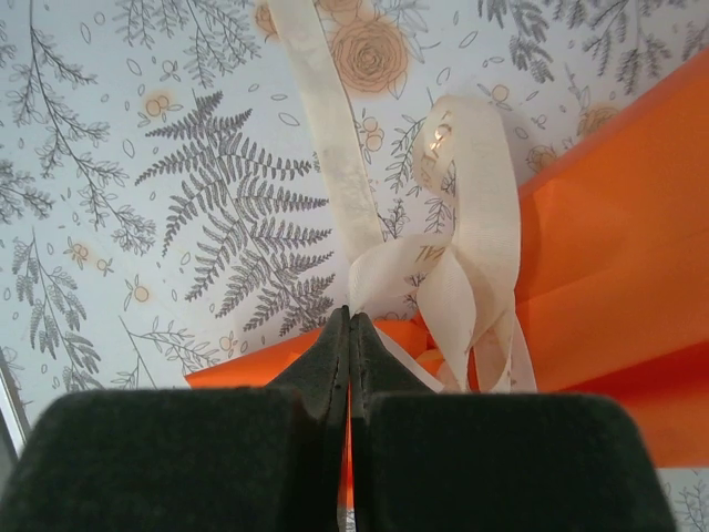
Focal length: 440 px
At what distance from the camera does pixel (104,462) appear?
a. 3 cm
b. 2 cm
a
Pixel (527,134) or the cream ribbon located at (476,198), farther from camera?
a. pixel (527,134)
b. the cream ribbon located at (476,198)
a
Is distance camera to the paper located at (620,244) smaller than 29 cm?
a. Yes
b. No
a
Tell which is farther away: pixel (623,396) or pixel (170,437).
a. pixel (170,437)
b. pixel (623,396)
b
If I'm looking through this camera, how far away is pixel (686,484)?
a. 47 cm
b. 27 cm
b
